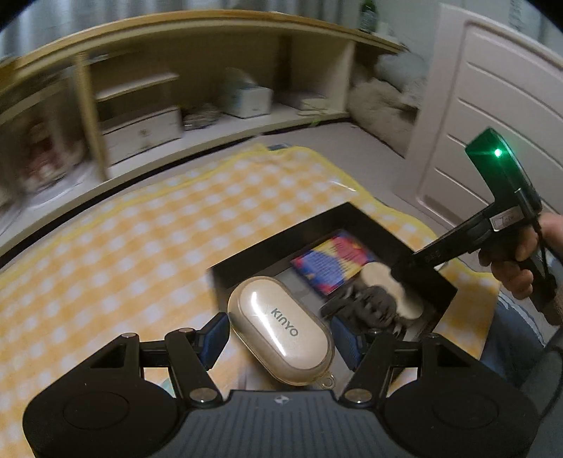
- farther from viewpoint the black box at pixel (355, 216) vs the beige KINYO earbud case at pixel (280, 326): the black box
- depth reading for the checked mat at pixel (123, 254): 0.29 metres
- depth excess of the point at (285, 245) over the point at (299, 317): 0.15 metres
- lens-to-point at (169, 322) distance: 0.25 metres
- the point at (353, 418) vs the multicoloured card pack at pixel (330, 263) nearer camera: the point at (353, 418)
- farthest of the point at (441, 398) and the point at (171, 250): the point at (171, 250)
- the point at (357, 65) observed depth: 0.78 metres
